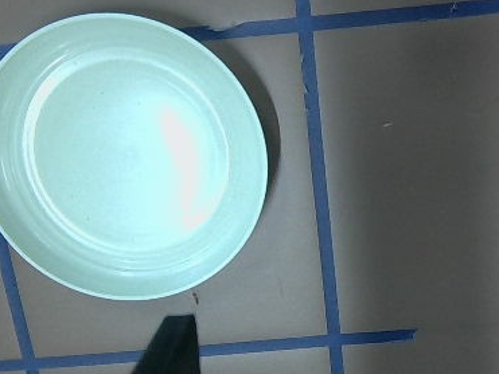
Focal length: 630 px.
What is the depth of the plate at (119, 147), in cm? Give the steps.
Physical span ≈ 19.5 cm
Edge pixels: (119, 15), (119, 299)
Apparent span = 299 − 15 = 284 px
Depth = focal length × physical span ÷ apparent span = 630 × 19.5 ÷ 284 = 43.3 cm
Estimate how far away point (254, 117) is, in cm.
41.1
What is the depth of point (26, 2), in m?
0.414
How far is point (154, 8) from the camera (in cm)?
41.5
